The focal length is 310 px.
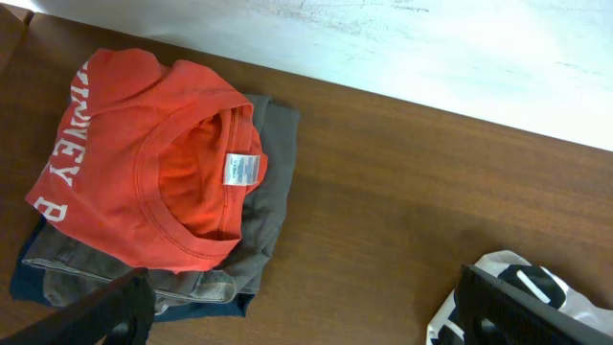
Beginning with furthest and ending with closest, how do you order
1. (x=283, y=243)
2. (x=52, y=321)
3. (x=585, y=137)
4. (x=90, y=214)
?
(x=585, y=137) > (x=283, y=243) > (x=90, y=214) > (x=52, y=321)

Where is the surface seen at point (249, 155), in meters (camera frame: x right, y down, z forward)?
(-0.063, -0.019, 0.338)

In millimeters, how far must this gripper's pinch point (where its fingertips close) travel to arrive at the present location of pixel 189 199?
255

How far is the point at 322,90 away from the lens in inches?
18.51

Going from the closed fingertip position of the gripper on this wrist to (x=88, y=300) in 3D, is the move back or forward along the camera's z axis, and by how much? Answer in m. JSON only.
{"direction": "back", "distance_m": 0.024}

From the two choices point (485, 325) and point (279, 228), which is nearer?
point (485, 325)

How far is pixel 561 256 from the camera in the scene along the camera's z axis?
43.0 centimetres

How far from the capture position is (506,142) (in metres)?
0.467

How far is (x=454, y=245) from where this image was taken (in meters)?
0.425

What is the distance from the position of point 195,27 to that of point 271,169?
0.228m

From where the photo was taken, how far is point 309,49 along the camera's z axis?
0.412 metres

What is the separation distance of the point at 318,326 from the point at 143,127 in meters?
0.311

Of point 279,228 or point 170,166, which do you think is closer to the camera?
point 170,166

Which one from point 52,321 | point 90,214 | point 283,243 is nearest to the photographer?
point 52,321

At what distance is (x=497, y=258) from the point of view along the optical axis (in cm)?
40.6

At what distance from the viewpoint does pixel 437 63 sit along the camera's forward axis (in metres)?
0.379

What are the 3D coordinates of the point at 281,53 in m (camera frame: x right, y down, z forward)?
(-0.037, -0.167, 0.434)

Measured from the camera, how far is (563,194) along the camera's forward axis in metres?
0.452

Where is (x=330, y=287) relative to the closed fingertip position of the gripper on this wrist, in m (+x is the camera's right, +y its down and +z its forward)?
(0.031, 0.115, 0.308)

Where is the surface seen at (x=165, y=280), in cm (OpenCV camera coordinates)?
(-14.8, 11.1, 32.2)

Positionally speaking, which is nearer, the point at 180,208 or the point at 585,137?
the point at 180,208

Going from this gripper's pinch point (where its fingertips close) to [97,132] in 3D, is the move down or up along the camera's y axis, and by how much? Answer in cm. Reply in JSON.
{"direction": "up", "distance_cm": 7.5}

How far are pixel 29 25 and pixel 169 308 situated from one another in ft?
1.568

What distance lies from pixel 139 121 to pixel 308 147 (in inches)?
8.57

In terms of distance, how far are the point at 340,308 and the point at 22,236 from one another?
41.8cm

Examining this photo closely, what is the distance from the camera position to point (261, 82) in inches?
18.42

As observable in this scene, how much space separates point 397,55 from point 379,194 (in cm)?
18.3
